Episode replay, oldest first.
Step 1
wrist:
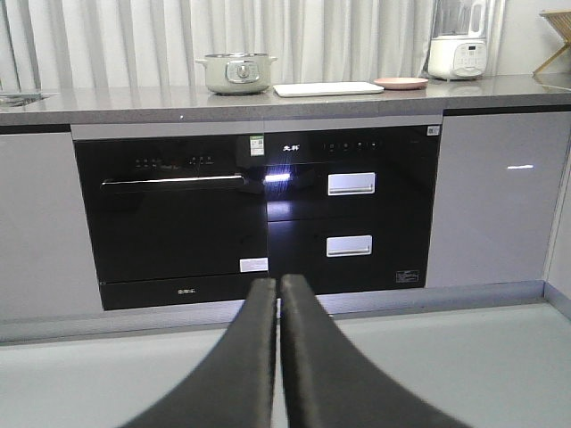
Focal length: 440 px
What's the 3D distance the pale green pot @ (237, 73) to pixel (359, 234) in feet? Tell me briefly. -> Estimated: 2.4 feet.
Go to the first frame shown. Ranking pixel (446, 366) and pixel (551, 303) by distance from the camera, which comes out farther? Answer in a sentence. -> The farther one is pixel (551, 303).
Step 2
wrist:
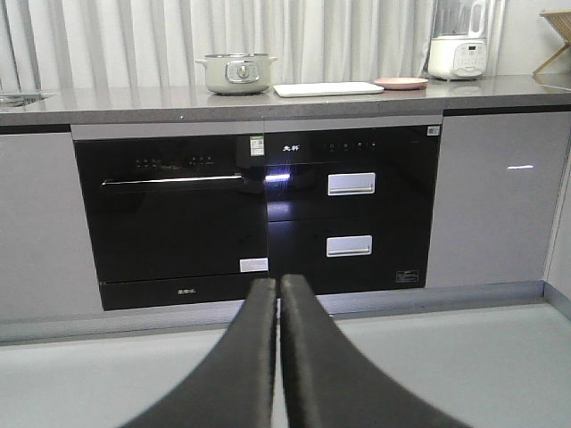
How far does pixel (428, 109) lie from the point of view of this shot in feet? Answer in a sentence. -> The camera is 4.8 feet from pixel (428, 109).
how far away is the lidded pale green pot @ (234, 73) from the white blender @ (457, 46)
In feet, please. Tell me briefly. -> Best guess: 2.9 feet.
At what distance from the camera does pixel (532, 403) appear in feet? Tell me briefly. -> Around 4.2 feet.
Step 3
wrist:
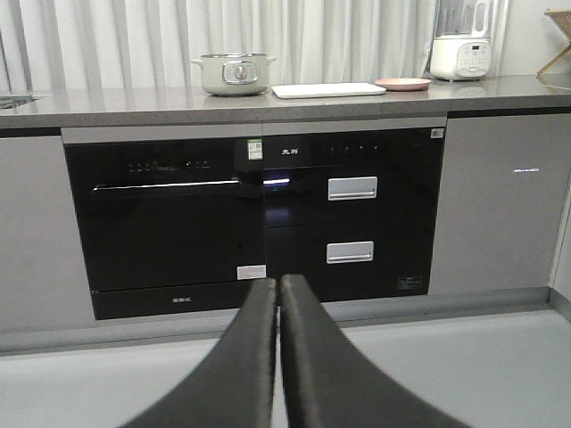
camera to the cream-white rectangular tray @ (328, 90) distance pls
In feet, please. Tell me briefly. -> Close to 5.2 feet.
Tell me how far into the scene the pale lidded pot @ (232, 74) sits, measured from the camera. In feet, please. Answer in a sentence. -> The camera is 4.9 feet from the pale lidded pot @ (232, 74).
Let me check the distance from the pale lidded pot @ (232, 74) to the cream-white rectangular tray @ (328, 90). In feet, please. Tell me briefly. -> About 1.1 feet, straight-line.
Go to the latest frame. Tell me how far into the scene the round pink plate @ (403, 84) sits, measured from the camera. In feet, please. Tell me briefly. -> Approximately 5.1 feet.
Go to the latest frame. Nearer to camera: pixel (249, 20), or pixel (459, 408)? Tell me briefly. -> Pixel (459, 408), by the look of it.
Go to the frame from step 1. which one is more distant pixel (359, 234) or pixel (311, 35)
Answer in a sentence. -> Pixel (311, 35) is the farther one.
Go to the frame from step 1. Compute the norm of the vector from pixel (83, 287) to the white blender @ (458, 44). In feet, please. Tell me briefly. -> Around 5.5 feet.
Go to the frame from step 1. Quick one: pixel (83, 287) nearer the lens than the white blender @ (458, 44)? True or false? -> True.
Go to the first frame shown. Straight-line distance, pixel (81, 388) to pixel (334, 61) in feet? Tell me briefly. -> roughly 5.3 feet
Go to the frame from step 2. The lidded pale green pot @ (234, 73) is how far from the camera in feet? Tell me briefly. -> 5.3 feet, roughly.
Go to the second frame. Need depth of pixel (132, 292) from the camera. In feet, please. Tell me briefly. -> About 5.1 feet from the camera.
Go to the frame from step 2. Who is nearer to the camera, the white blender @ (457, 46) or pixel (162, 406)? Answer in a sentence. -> The closer one is pixel (162, 406).
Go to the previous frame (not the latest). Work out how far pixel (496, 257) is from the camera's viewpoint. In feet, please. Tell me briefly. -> Roughly 5.5 feet.
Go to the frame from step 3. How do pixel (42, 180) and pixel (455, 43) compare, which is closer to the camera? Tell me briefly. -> Closer: pixel (42, 180)
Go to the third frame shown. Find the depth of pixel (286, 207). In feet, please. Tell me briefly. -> Somewhere near 4.8 feet.
